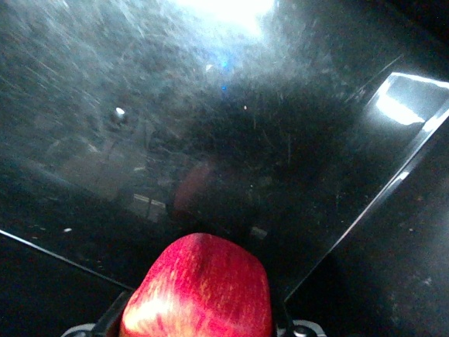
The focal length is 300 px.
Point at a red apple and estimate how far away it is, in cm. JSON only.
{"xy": [198, 298], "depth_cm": 11.0}
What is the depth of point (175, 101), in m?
0.161
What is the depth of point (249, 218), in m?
0.188
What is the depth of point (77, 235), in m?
0.200
